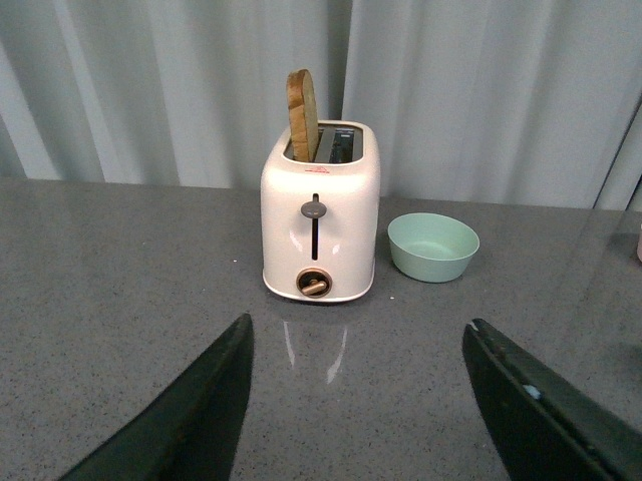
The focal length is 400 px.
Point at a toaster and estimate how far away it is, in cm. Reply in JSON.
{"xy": [319, 204], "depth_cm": 37.3}
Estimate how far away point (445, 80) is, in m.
0.61
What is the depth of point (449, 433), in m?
0.33
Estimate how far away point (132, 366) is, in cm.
38.6
